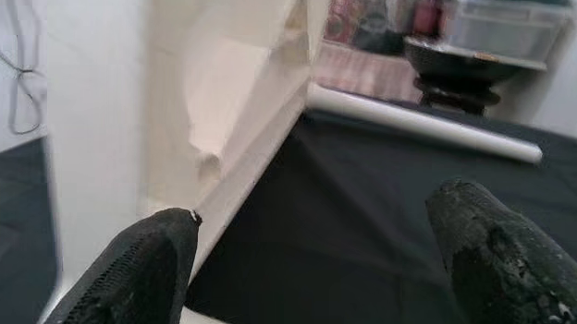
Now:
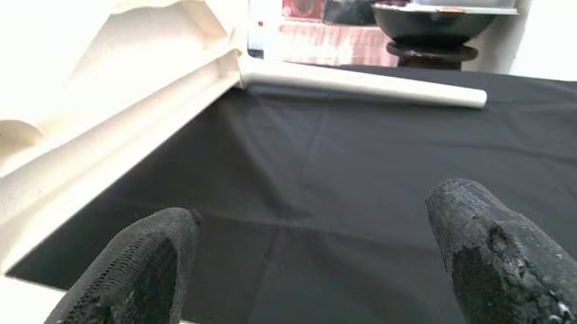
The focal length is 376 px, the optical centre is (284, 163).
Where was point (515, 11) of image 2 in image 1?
[545, 67]
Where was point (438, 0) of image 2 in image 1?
[473, 45]
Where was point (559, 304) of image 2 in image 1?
on the gripper
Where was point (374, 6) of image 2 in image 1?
[406, 41]
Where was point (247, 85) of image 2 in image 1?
[309, 111]
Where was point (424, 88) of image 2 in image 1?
[483, 137]
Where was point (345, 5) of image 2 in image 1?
[374, 34]
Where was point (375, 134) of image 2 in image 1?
[445, 180]
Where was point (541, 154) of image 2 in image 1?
out of view
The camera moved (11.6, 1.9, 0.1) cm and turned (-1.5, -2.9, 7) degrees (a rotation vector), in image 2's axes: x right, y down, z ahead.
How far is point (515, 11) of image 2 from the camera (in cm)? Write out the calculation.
In image 1: (545, 67)
Lens distortion: small
Without the rotation = (545, 67) rotated by (1.5, 2.9, -7) degrees = (561, 19)
Disparity in x = 561 - 515 = 46 px
Pixels from centre = 561 - 284 = 277 px
Depth = (focal length × move right - pixels from centre × move ahead) / disparity = (376 × 11.6 - 277 × 0.1) / 46 = (4361.6 - 27.7) / 46 = 4333.9 / 46 = 94.2 cm
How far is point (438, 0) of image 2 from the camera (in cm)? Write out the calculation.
In image 1: (473, 45)
Lens distortion: small
Without the rotation = (473, 45) rotated by (1.5, 2.9, -7) degrees = (482, 7)
Disparity in x = 482 - 438 = 44 px
Pixels from centre = 482 - 284 = 198 px
Depth = (focal length × move right - pixels from centre × move ahead) / disparity = (376 × 11.6 - 198 × 0.1) / 44 = (4361.6 - 19.8) / 44 = 4341.8 / 44 = 98.7 cm
